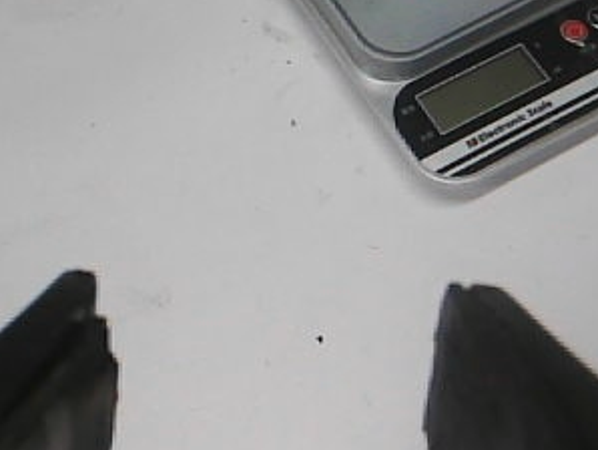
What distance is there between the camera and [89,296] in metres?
0.115

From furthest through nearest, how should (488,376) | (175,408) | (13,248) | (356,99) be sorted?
(356,99)
(13,248)
(175,408)
(488,376)

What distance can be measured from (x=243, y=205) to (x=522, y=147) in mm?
117

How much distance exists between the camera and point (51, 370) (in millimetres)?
98

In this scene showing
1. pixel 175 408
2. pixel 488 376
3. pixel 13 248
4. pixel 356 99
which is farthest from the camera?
pixel 356 99

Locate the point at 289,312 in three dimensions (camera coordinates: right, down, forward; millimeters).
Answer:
(-4, 34, 392)

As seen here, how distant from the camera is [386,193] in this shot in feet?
1.353

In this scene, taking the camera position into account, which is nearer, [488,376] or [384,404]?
[488,376]

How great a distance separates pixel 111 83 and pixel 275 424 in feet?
0.549

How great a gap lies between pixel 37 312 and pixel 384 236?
303 millimetres

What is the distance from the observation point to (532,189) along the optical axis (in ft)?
1.354

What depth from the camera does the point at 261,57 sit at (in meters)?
0.440

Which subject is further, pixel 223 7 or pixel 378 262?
pixel 223 7

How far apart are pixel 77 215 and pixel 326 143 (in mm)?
109

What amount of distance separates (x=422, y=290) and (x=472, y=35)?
10.8 cm

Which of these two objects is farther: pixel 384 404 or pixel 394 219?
pixel 394 219

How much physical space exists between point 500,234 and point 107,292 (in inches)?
6.32

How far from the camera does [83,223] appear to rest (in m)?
0.408

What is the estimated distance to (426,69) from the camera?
40.9 centimetres

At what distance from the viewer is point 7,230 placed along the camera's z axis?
0.407 metres

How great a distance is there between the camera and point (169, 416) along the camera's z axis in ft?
1.237

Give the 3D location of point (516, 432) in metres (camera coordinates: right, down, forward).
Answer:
(0.021, 0.020, 0.100)

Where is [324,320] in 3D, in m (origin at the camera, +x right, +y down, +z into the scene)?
(0.010, 0.037, 0.391)
